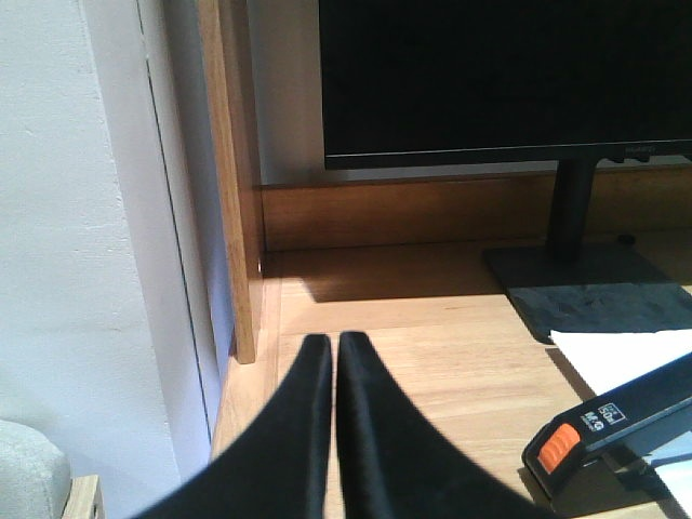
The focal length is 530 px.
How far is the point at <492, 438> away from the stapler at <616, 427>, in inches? About 3.7 in
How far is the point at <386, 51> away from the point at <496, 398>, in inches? About 11.3 in
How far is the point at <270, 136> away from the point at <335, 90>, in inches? About 8.6 in
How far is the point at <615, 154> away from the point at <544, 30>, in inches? About 4.9 in
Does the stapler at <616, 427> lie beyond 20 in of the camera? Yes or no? No
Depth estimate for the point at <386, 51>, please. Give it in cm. About 42.3 cm
